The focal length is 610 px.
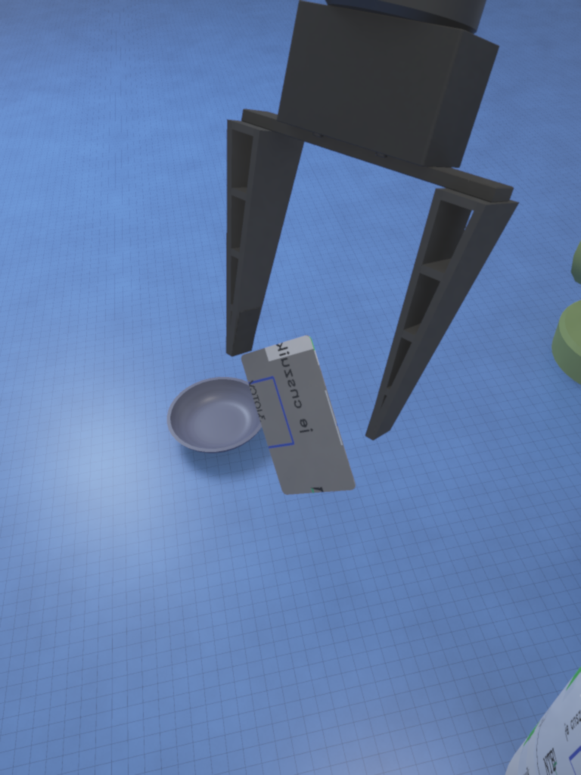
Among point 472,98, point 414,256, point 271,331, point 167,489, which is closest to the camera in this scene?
point 472,98

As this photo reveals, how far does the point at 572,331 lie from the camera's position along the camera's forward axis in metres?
0.533

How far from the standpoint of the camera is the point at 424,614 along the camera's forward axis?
1.315 feet

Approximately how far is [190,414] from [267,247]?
23.7 cm

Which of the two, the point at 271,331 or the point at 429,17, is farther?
the point at 271,331

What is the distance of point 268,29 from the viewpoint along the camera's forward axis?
131.1 cm

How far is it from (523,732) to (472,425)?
232 millimetres

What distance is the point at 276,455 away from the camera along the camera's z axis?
13.99 inches

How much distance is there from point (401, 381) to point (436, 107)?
11.3cm

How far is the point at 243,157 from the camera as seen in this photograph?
12.03 inches

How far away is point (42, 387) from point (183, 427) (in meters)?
0.155

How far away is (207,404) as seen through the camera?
0.538 metres

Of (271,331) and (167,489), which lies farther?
(271,331)

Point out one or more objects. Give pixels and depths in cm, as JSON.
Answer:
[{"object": "card", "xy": [298, 418], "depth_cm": 33.7}]

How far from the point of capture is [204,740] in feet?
1.167

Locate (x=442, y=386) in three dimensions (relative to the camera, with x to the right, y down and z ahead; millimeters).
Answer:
(136, -1, 544)

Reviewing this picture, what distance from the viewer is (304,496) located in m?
0.470

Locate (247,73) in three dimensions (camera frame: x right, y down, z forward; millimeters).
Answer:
(-79, -580, 1129)
